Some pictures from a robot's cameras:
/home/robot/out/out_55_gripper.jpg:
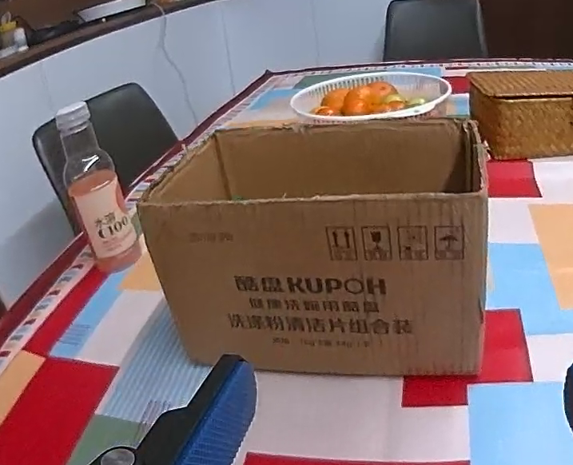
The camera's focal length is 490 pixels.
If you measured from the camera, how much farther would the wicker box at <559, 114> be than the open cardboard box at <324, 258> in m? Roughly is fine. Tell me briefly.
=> By about 0.28 m.
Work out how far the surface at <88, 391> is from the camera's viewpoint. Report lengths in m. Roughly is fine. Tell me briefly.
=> About 0.40 m from the camera.
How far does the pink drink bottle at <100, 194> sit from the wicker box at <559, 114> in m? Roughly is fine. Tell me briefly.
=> The distance is about 0.59 m.
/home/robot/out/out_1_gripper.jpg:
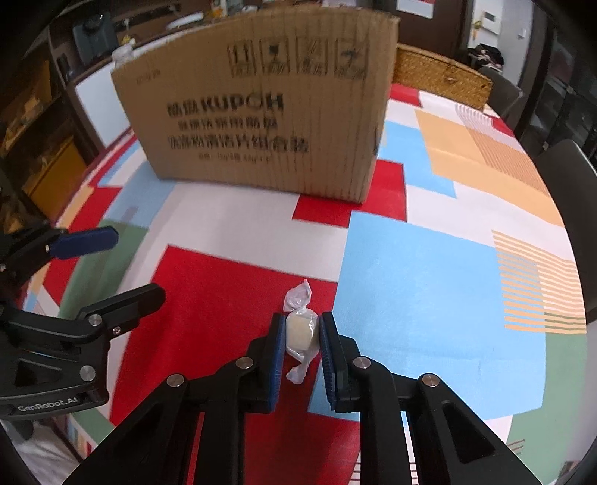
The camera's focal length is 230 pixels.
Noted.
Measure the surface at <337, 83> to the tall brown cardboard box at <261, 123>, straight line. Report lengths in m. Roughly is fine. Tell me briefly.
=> Close to 0.06 m.
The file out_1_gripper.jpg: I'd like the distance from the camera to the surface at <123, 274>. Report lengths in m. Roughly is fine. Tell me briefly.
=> The camera is 0.17 m from the surface at <123, 274>.
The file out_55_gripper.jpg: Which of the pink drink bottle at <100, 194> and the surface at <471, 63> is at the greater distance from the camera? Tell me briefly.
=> That's the surface at <471, 63>.
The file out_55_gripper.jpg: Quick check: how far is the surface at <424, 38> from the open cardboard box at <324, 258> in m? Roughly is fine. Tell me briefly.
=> My estimate is 1.64 m.
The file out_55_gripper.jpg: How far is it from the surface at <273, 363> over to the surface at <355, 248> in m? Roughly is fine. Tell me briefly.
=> Best guess: 0.13 m.
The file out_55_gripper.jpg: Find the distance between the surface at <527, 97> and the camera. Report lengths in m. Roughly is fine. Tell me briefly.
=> About 0.58 m.
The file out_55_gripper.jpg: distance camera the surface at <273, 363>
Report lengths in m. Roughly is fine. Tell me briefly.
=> Close to 0.37 m.
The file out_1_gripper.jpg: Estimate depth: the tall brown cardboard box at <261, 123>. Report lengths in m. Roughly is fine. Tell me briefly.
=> Roughly 0.14 m.
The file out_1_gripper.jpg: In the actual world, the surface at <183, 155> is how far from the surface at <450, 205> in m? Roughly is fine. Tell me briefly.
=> Close to 0.26 m.
